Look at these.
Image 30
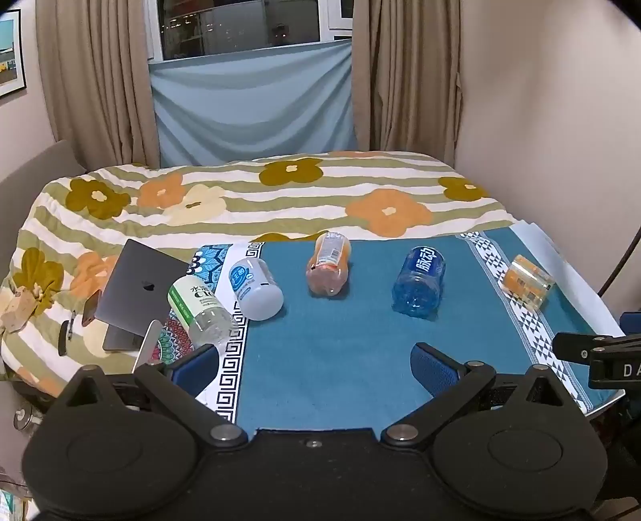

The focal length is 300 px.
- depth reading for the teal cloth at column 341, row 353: 369 millimetres.
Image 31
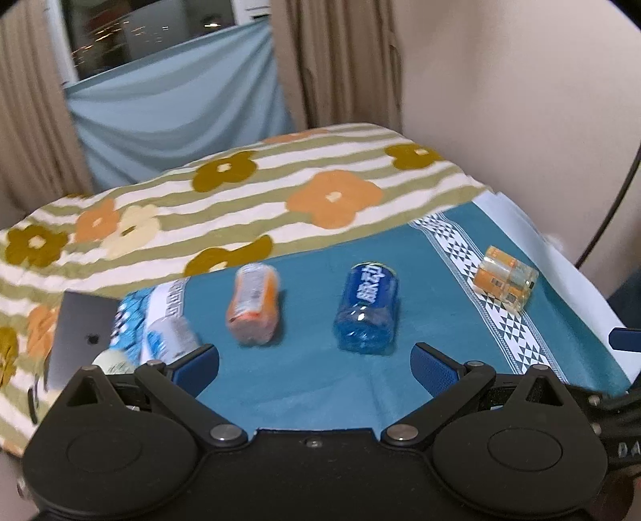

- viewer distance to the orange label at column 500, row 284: 325 millimetres.
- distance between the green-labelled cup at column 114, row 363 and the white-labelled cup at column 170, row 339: 86 millimetres.
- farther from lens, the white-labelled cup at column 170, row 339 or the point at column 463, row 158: The point at column 463, row 158.
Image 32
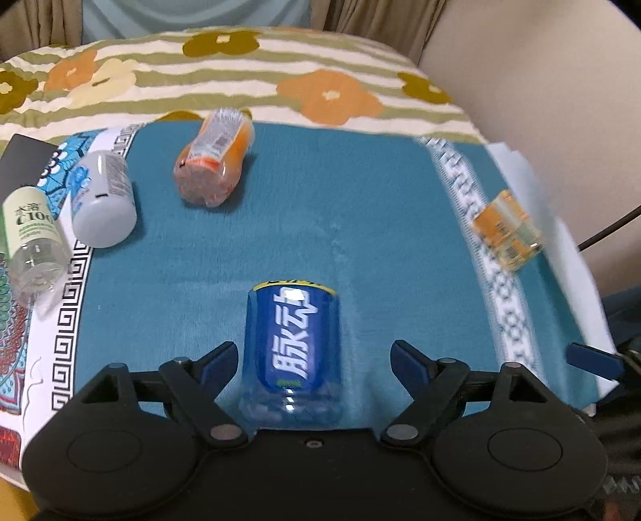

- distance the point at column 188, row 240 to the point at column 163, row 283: 46 millimetres.
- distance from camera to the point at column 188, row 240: 248 millimetres.
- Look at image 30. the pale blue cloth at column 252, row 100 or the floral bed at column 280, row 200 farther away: The pale blue cloth.
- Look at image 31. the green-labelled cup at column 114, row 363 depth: 290 millimetres.
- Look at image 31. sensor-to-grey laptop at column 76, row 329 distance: 533 millimetres.
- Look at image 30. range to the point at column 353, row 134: 1595 millimetres.
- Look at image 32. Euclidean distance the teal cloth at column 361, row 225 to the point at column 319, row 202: 47 millimetres.
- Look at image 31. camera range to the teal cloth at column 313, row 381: 320 millimetres.
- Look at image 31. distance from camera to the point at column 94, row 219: 991 millimetres.
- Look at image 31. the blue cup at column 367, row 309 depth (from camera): 300 millimetres.
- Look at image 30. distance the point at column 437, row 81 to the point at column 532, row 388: 1700 millimetres.
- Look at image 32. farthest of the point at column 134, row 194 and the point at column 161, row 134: The point at column 161, row 134.
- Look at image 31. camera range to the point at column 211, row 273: 461 millimetres.
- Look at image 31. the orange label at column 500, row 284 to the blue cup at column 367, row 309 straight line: 184 millimetres.
